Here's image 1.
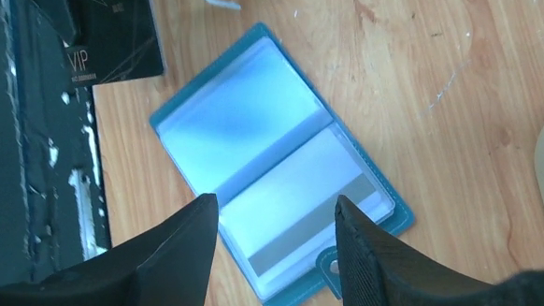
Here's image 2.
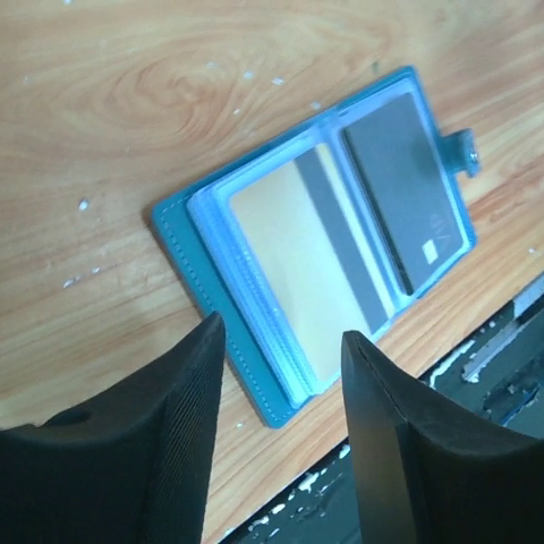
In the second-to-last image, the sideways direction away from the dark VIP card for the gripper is right.
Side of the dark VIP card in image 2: right.
